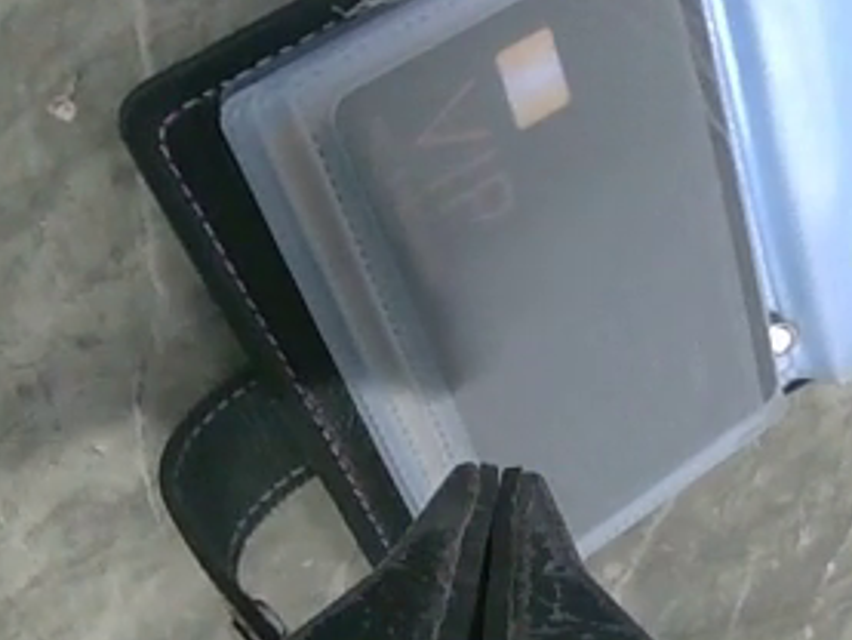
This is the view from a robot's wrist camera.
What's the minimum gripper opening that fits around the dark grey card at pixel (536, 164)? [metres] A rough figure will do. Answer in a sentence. From the image, the width of the dark grey card at pixel (536, 164) is estimated at 0.05 metres.
